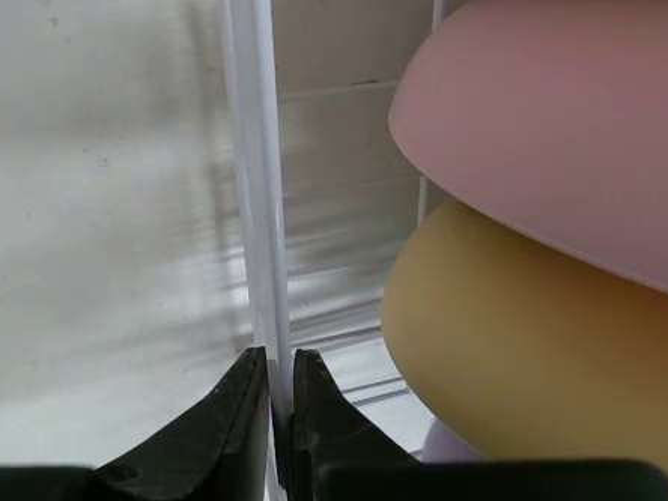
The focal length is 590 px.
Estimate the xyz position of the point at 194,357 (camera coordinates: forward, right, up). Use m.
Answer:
(0.232, -0.056, -0.043)

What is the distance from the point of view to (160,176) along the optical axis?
191 millimetres

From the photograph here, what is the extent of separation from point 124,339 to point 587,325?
0.555 ft

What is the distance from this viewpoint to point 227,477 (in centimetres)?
6.9

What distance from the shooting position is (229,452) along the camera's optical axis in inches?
3.13

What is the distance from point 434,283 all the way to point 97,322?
0.14 metres

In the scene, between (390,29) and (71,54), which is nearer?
(71,54)

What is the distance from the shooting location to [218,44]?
0.18 metres

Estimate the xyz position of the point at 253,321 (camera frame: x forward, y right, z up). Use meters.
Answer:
(0.230, -0.032, -0.028)

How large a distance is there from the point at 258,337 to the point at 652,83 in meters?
0.17

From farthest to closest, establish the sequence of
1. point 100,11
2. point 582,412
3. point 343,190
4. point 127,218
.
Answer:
point 343,190
point 127,218
point 100,11
point 582,412

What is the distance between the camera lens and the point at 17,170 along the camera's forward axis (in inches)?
6.80

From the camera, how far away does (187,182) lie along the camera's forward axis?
195mm

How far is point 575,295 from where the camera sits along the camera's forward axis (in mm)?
102

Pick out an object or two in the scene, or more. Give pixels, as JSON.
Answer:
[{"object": "rack", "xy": [252, 152]}]

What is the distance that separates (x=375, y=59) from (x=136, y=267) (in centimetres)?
10.7

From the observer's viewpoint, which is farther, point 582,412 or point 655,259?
point 582,412

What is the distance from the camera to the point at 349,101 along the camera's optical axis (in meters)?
0.20
